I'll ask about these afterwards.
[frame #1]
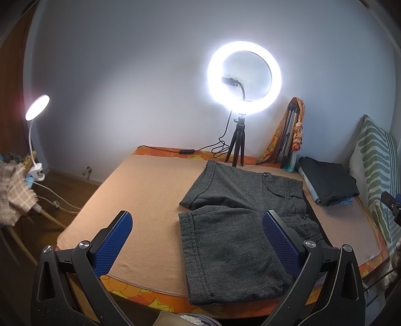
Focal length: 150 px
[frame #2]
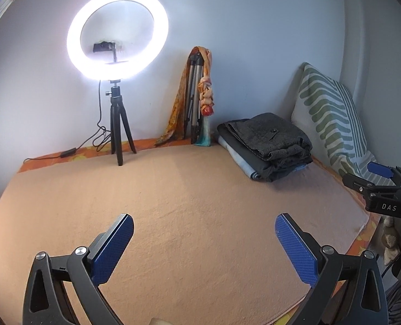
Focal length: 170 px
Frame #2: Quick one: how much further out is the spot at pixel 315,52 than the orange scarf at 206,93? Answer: 0.135 metres
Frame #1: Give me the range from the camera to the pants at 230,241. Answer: 0.305 metres
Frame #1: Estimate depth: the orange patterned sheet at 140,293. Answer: 0.201 metres
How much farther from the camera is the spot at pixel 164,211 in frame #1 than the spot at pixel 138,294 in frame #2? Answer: 0.241 metres
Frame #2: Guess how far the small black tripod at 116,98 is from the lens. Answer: 0.360 metres
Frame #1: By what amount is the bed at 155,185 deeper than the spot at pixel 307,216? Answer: 0.133 metres
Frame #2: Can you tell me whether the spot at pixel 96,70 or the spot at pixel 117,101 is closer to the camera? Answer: the spot at pixel 96,70
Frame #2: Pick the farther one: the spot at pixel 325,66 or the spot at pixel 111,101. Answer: the spot at pixel 325,66
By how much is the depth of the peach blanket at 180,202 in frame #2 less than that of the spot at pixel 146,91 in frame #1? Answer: 0.255 metres
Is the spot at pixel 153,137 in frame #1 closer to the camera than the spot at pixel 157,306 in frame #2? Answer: no
